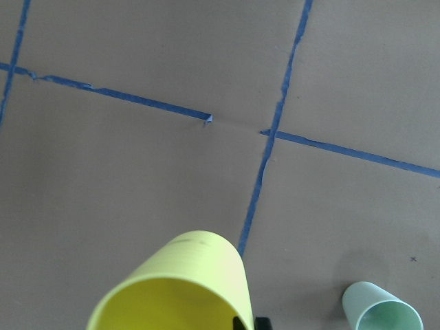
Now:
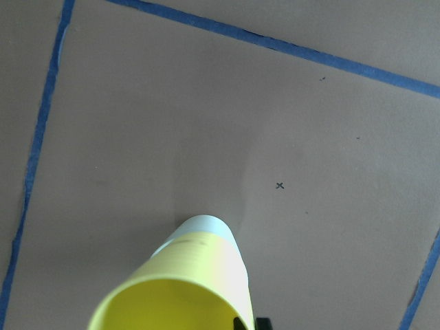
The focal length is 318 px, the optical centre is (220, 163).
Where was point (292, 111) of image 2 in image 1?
[420, 209]
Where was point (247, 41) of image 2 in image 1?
[387, 165]
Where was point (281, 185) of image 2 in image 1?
[414, 258]
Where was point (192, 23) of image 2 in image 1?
[351, 154]
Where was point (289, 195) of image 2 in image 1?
[420, 265]
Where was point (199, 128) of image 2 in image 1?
[357, 221]
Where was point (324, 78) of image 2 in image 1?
[439, 187]
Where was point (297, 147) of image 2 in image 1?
[424, 232]
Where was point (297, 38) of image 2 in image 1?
[420, 162]
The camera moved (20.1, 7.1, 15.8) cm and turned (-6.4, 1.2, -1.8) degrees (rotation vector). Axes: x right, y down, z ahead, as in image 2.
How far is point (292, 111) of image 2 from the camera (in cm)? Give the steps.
Match in image 1: (420, 209)
Lens distortion: small
With the camera's turn undone = (420, 209) rotated by (6.4, -1.2, 1.8) degrees = (408, 179)
Parallax in x = 408 - 292 = 116 px
Pixels from centre = 408 - 220 = 188 px
Depth = (focal length * move right - pixels from centre * move ahead) / parallax = (318 * 20.1 - 188 * 15.8) / 116 = (6391.8 - 2970.4) / 116 = 3421.4 / 116 = 29.5 cm
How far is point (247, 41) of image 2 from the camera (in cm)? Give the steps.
Match in image 1: (387, 165)
Lens distortion: small
With the camera's turn undone = (387, 165) rotated by (6.4, -1.2, 1.8) degrees = (380, 135)
Parallax in x = 380 - 247 = 133 px
Pixels from centre = 380 - 220 = 160 px
Depth = (focal length * move right - pixels from centre * move ahead) / parallax = (318 * 20.1 - 160 * 15.8) / 133 = (6391.8 - 2528) / 133 = 3863.8 / 133 = 29.1 cm
